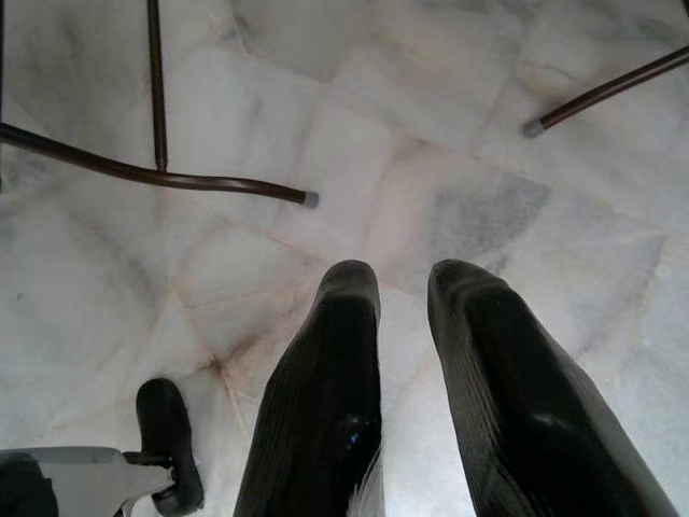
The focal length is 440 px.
[request] Out of the spot at pixel <144, 461> and the spot at pixel <276, 128>, which is closer in?
[A] the spot at pixel <276, 128>
[B] the spot at pixel <144, 461>
[reply] B
[request] What is the depth value of the spot at pixel <567, 319>?
[A] 124.1 inches
[B] 11.8 inches
[C] 56.6 inches
[D] 25.8 inches
[reply] D
[request] Need depth of the spot at pixel <421, 177> from the camera.
[A] 28.5 inches
[B] 13.1 inches
[reply] A
[request] Measure the straight-line distance from the spot at pixel <567, 319> to the spot at pixel <276, 128>.
[A] 22.4 inches
[B] 11.7 inches
[reply] A
[request] The spot at pixel <135, 497> vs the spot at pixel <359, 153>, which is nearer the lens?
[A] the spot at pixel <359, 153>
[B] the spot at pixel <135, 497>
[reply] B
[request] Need depth of the spot at pixel <215, 30> from the camera.
[A] 33.4 inches
[B] 6.5 inches
[C] 19.3 inches
[D] 11.2 inches
[reply] A
